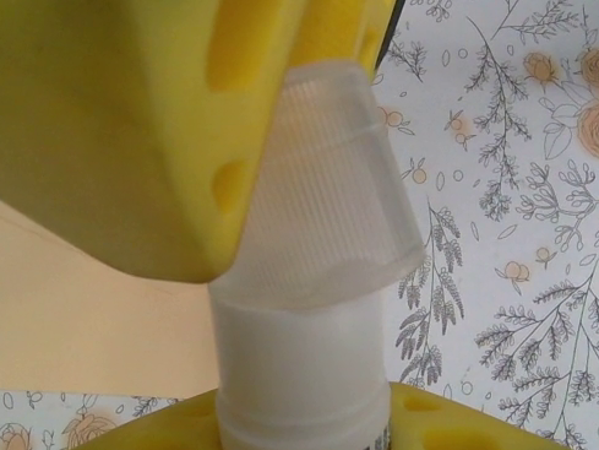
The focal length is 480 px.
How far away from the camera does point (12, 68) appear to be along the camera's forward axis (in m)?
0.030

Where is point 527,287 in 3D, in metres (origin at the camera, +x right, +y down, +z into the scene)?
(0.125, 0.034, 0.260)

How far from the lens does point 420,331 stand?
0.253 meters

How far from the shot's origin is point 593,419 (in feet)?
0.802

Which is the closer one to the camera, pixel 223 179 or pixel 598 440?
pixel 223 179

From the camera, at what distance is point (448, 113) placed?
0.928 feet

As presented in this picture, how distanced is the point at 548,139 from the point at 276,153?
0.276 metres

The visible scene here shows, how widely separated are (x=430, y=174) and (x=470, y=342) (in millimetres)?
95

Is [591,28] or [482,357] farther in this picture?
[591,28]

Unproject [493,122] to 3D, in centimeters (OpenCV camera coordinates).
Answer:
(11.5, -6.1, 28.2)

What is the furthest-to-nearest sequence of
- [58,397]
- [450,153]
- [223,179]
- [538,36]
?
[538,36] → [450,153] → [58,397] → [223,179]

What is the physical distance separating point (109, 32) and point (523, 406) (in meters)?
0.274

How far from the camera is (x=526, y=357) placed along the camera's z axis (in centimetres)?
25.1

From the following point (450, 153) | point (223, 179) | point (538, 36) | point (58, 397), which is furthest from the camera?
point (538, 36)

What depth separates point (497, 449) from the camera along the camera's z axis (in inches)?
2.63

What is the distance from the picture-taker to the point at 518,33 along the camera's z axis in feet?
0.975

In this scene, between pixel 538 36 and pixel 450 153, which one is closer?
pixel 450 153

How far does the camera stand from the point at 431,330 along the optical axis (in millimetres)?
253

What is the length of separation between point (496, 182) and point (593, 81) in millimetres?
94

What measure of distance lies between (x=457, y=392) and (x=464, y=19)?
224 mm

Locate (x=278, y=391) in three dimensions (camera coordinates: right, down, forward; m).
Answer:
(-0.003, 0.020, 0.058)

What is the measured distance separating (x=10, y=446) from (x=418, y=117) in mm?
280

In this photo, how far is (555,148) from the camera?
0.917 ft
